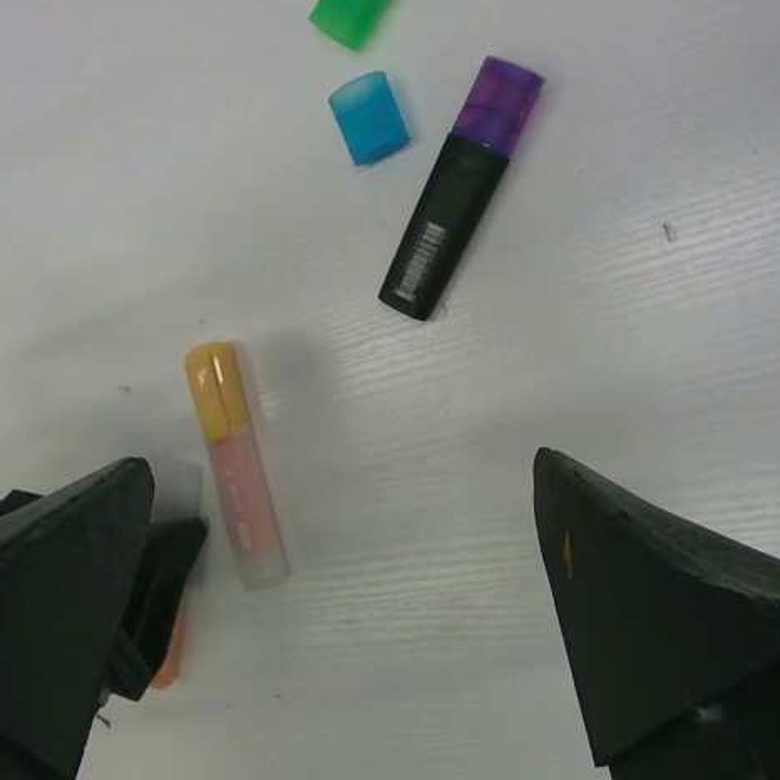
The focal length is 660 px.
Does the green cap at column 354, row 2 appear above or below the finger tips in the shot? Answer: Above.
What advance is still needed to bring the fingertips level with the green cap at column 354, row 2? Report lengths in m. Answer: ~0.217 m.
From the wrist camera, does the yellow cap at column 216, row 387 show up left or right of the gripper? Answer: Left.
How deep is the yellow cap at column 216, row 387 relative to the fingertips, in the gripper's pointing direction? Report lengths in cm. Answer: ~11.3 cm.
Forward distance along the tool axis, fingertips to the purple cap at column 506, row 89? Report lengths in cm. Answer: ~16.6 cm.
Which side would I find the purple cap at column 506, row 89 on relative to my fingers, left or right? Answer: Right.
